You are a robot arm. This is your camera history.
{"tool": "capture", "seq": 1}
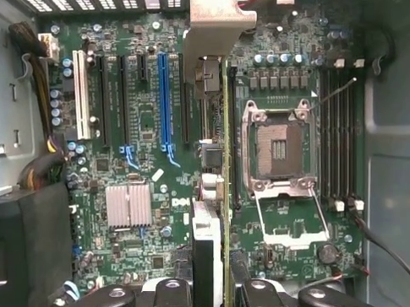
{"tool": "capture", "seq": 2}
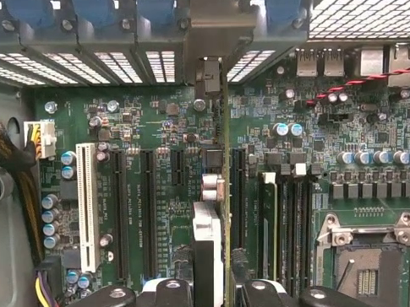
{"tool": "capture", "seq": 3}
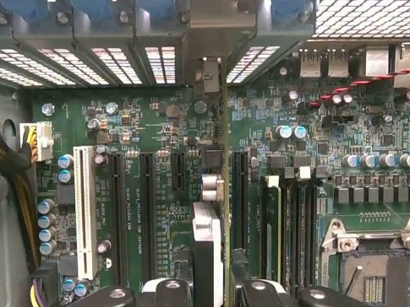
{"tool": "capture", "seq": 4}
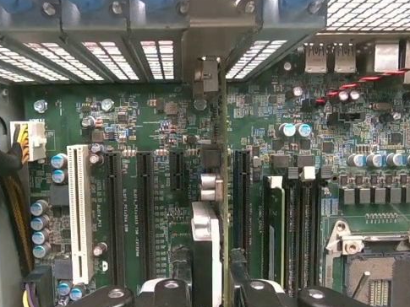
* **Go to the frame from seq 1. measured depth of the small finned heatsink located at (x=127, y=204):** 337 millimeters
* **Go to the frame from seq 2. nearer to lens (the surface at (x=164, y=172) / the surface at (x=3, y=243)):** The surface at (x=3, y=243)
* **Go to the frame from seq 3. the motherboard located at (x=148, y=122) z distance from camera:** 220 millimeters
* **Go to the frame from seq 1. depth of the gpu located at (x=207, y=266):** 125 millimeters
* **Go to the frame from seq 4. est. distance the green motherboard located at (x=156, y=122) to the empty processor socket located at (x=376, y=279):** 181 millimeters
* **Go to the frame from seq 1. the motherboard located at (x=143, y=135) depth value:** 336 millimeters
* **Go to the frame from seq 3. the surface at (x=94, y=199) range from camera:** 216 millimeters
